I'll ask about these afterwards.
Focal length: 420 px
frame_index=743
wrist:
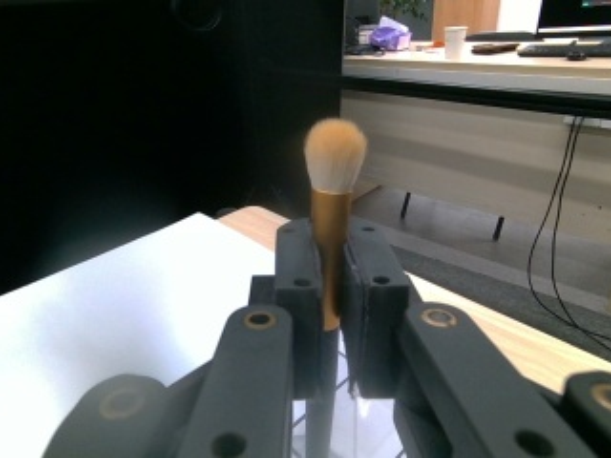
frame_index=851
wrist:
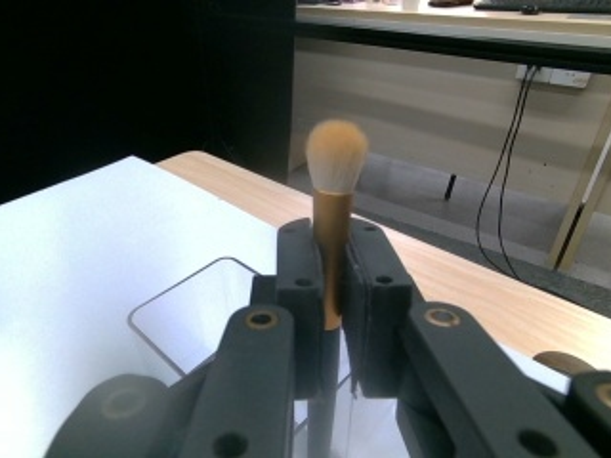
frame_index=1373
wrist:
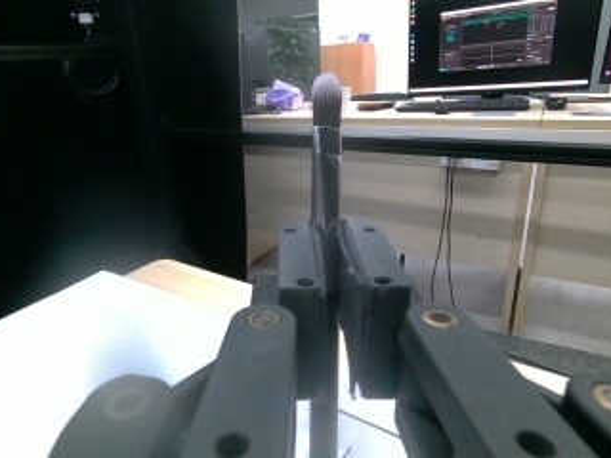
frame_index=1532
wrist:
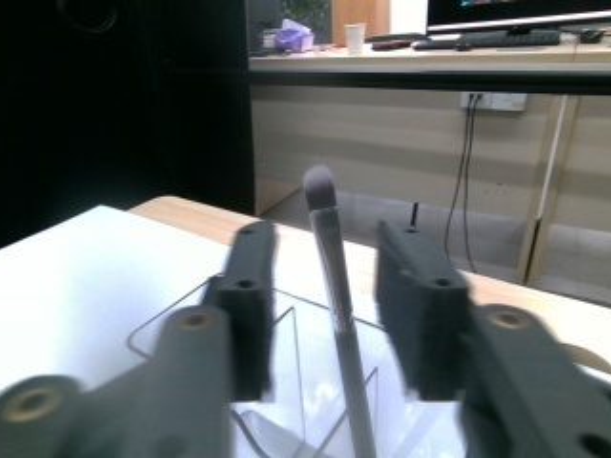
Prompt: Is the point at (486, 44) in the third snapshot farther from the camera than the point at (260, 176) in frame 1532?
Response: no

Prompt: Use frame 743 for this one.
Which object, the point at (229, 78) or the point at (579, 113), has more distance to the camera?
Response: the point at (229, 78)

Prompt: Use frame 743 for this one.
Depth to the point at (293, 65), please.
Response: 139.9 cm

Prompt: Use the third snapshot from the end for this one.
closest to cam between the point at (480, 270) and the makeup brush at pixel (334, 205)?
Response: the makeup brush at pixel (334, 205)

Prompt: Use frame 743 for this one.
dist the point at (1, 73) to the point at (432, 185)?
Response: 140.8 cm

